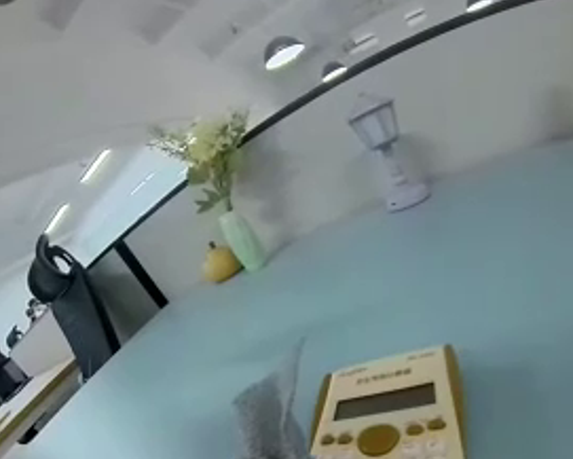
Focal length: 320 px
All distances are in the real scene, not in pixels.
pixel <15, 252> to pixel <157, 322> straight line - 567 cm.
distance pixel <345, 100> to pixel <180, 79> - 450 cm.
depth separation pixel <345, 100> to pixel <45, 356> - 80 cm.
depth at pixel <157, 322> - 72 cm.
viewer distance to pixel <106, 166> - 515 cm.
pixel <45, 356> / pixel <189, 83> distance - 412 cm.
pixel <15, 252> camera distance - 452 cm.
